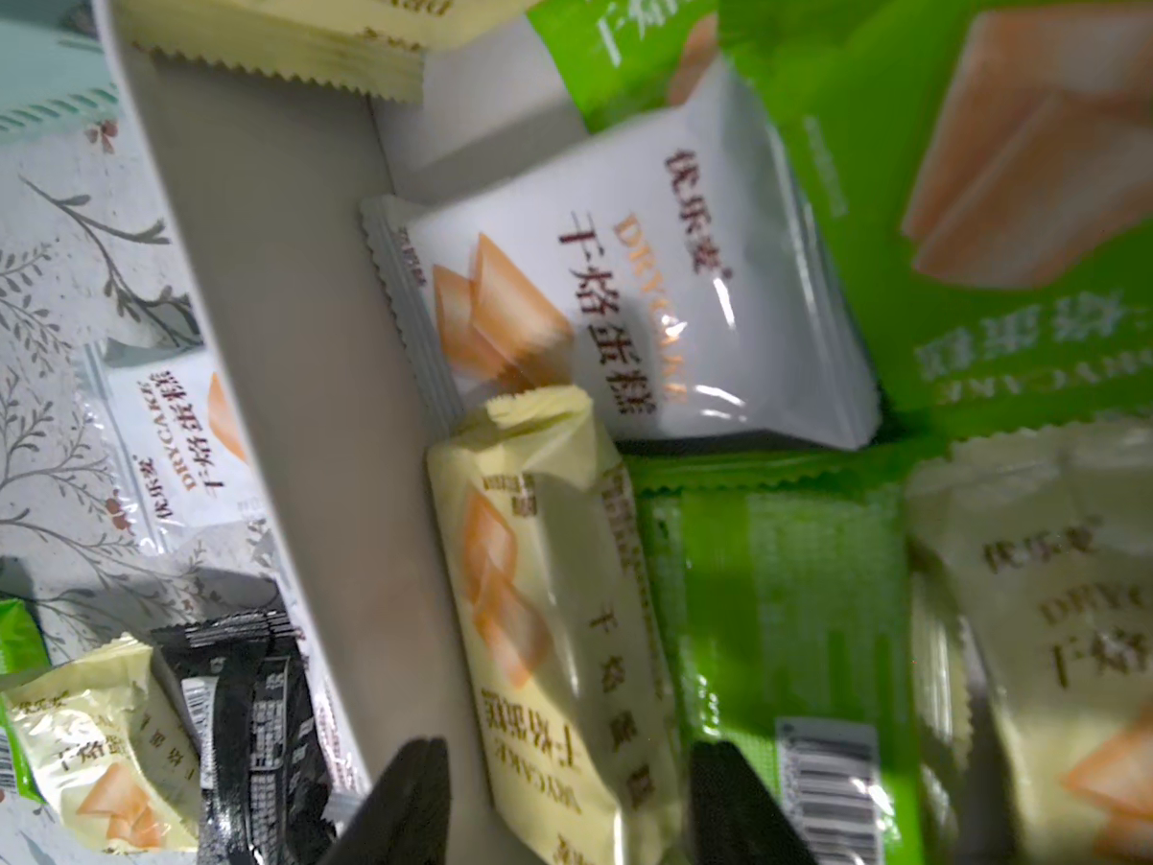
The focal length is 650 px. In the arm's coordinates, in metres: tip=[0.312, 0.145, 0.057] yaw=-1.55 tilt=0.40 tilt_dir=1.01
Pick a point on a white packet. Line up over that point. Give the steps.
White packet: pixel (631, 271)
Going straight down, the gripper lands at: (580, 772)
Offset right in the picture ≈ 0.001 m
Offset up in the picture ≈ 0.068 m
Picture right, in the arm's axes = (cos(yaw), sin(yaw)) = (cos(-1.55), sin(-1.55)) = (0.021, -1.000)
Picture up, in the arm's axes = (-sin(yaw), cos(yaw)) = (1.000, 0.021)
Move = offset right × picture right + offset up × picture up = 0.001 × (0.021, -1.000) + 0.068 × (1.000, 0.021) = (0.068, 0.000) m
New position = tip + move = (0.312, 0.145) + (0.068, 0.000) = (0.380, 0.145) m
Distance to move = √(0.068² + 0.000²) = 0.068 m
Lined up already (within 0.02 m)? 0.068 ≥ 0.02, so no
